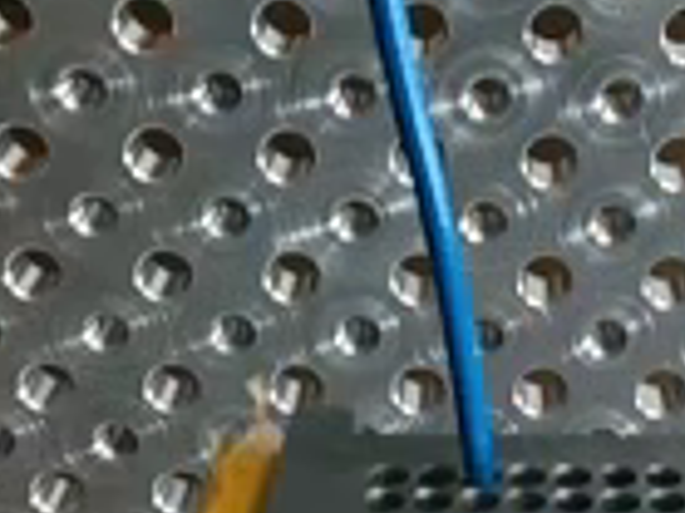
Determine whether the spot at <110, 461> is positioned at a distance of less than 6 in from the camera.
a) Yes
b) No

b

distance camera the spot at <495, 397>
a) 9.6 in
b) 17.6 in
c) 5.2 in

a

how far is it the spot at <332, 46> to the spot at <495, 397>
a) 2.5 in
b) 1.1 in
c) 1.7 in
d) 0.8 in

a

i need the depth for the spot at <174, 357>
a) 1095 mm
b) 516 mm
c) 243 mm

c

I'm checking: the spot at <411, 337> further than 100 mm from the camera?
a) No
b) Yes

b

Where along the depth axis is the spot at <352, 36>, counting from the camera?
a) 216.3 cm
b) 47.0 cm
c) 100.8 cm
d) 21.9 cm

d

